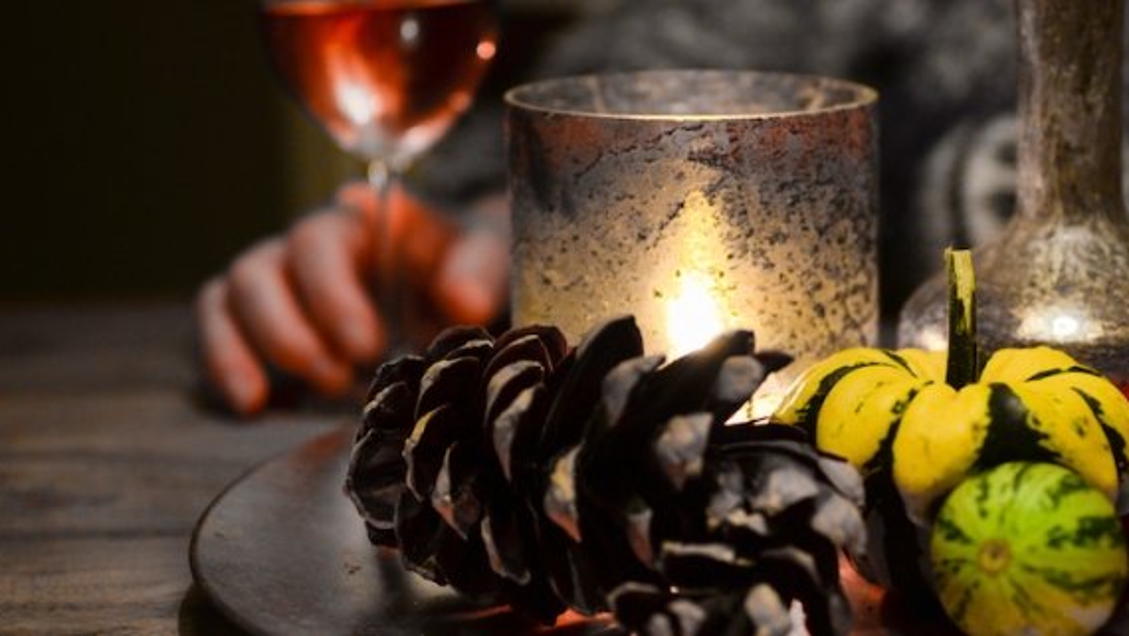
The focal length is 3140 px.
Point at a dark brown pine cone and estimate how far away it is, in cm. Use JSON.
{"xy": [458, 462], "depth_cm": 75.0}
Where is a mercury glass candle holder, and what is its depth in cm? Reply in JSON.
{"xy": [698, 211], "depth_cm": 81.8}
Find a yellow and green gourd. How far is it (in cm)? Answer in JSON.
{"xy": [969, 413], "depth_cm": 74.6}
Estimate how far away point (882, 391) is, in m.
0.769
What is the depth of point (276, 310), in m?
1.084
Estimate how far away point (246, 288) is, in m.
1.091
